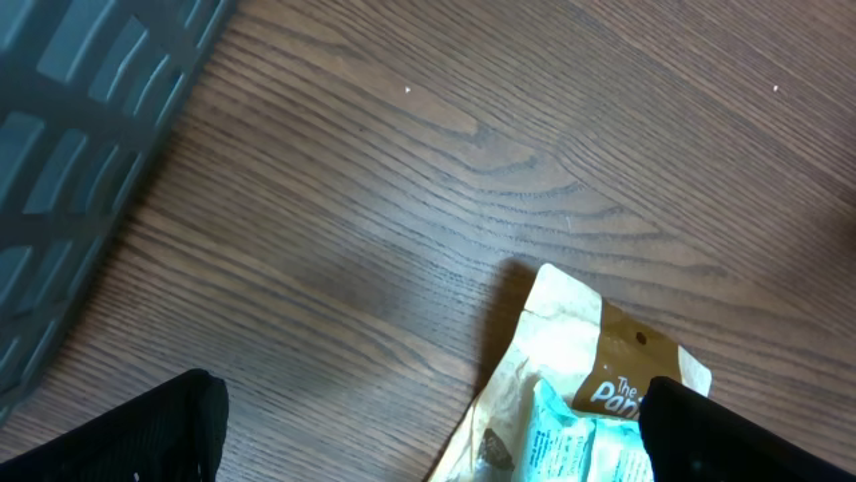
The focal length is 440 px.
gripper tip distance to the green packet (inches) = 5.4
